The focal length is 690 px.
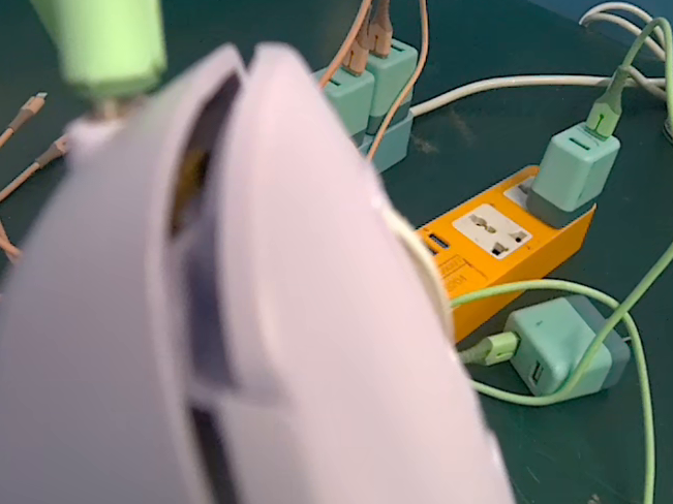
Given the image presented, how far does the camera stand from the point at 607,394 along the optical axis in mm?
341

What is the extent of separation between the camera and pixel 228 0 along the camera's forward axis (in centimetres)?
56.6

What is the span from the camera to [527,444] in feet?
1.03

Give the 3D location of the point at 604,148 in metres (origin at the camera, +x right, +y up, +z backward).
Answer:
(0.139, 0.051, -0.360)

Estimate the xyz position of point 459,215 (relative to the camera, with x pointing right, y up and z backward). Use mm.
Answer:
(64, 19, -368)

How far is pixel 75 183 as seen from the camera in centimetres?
6.9

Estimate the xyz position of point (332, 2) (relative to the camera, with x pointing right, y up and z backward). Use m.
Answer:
(-0.005, 0.207, -0.594)

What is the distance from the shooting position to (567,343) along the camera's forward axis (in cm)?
32.5

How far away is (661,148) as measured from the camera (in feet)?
1.66

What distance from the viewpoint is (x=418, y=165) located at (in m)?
0.44

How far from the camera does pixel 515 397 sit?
328 millimetres

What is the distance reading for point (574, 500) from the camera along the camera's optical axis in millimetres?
300
